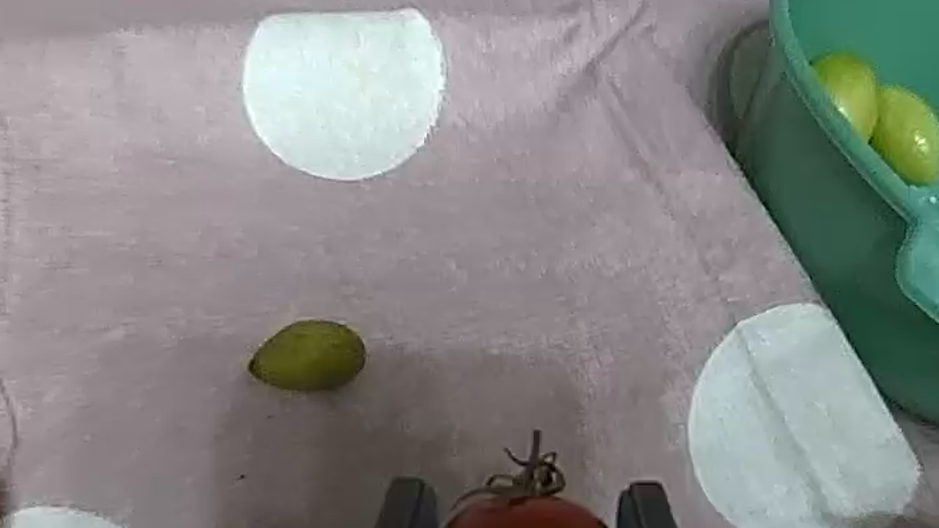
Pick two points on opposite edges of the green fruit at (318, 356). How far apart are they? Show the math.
Real span ≈ 3.0 cm
Opposite edges: (250, 356), (367, 356)
Span in pixels = 367 − 250 = 117 px
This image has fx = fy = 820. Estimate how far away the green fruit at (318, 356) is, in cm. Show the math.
Depth = focal length × real span ÷ span in pixels = 820 × 3.0 ÷ 117 = 21.0 cm
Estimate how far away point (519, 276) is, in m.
0.246
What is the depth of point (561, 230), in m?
0.256
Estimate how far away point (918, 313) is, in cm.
21.0
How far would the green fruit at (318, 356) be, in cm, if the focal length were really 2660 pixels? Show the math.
Depth = focal length × real span ÷ span in pixels = 2660 × 3.0 ÷ 117 = 68.2 cm
